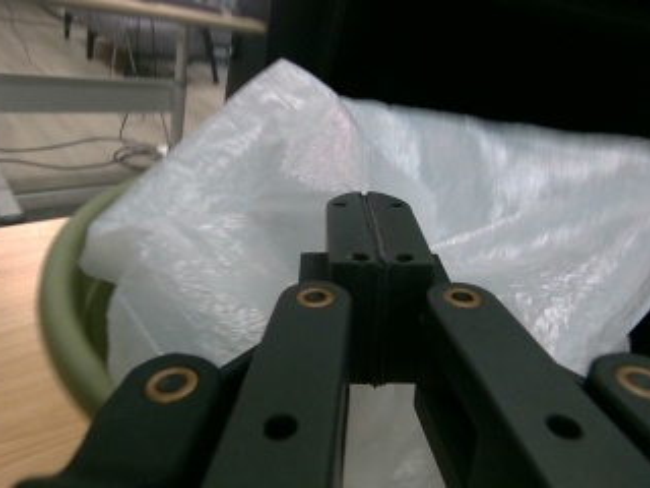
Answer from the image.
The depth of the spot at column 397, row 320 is 8.8 centimeters.
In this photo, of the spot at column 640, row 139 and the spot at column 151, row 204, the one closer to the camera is the spot at column 151, row 204.
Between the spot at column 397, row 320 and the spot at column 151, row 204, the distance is 10.5 centimeters.
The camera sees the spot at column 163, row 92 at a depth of 195.2 centimeters.
